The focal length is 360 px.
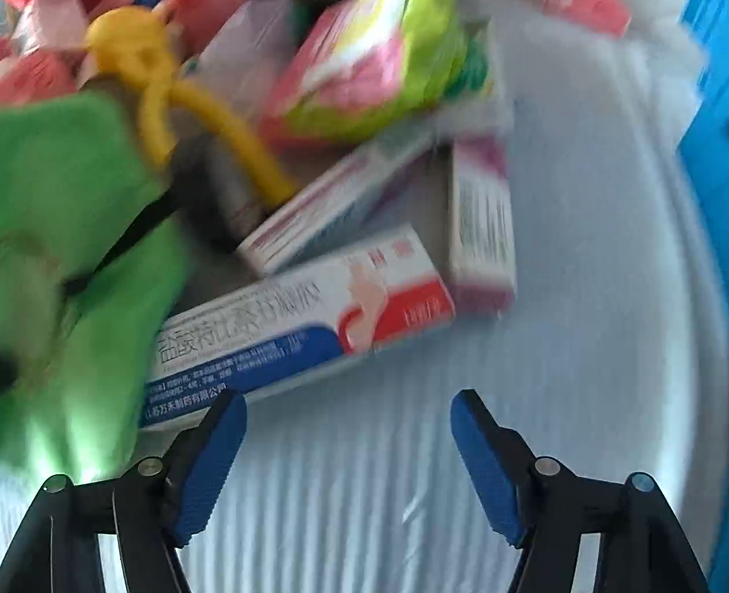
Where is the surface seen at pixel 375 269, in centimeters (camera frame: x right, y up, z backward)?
(0.4, 1.1, -14.0)

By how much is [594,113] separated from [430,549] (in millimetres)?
280

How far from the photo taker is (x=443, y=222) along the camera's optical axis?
0.157 m

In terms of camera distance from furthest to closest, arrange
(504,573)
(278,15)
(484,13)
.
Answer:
(484,13) > (278,15) > (504,573)

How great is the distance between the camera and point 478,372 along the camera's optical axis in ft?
0.438

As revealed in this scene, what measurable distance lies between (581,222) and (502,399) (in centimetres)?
10.3

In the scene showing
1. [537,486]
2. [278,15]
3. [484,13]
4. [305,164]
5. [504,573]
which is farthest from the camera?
[484,13]

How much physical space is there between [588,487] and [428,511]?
6.7 centimetres

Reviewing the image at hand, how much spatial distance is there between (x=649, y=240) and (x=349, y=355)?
0.603ft

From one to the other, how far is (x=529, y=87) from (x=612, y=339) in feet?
0.572

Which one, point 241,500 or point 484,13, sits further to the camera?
point 484,13

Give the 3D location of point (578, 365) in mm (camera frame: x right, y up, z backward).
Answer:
(94, -30, -134)

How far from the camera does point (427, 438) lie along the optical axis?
12.3 cm

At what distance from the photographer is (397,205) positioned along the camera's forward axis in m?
0.161

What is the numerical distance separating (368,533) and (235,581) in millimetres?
59

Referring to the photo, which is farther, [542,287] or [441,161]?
[441,161]

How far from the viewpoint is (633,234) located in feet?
0.520

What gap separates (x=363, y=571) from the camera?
0.105 metres

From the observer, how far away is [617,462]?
118 mm

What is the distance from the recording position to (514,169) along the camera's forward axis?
0.170 m

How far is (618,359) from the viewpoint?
13.5 centimetres

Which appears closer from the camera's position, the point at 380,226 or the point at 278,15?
the point at 380,226

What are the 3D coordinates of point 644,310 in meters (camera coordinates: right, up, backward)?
(0.145, -0.007, -0.143)
